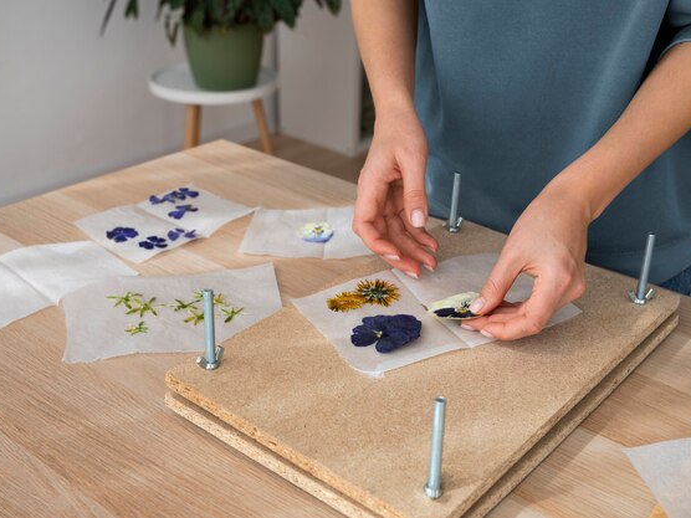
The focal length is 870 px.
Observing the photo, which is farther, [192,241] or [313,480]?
[192,241]

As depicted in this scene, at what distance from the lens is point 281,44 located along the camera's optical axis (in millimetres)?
3696

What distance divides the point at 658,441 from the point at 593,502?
11 cm

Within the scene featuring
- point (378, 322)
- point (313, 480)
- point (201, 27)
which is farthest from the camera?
point (201, 27)

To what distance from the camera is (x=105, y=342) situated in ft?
3.19

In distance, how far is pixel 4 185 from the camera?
297 centimetres

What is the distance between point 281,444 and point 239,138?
3.11 m

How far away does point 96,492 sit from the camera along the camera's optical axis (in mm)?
768

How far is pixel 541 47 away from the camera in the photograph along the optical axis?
112 cm

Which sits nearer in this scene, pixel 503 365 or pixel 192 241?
pixel 503 365

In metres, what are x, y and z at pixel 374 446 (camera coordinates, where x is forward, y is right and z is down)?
(0.77, 0.03, 0.17)

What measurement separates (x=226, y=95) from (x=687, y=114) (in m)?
2.11

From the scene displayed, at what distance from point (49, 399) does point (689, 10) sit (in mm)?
818

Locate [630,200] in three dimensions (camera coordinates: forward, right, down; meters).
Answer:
(1.18, 0.39, -0.08)

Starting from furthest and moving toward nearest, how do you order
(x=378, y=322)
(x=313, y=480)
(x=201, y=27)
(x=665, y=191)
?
(x=201, y=27), (x=665, y=191), (x=378, y=322), (x=313, y=480)

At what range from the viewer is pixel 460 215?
1.26 m

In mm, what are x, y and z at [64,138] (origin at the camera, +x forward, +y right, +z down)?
(3094, -1001, -429)

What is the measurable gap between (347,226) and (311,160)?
2.42 meters

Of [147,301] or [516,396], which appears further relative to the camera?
[147,301]

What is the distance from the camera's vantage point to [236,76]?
2.95 meters

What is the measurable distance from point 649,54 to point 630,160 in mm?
177

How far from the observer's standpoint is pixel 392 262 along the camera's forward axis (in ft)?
3.48

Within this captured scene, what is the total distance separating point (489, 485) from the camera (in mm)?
741
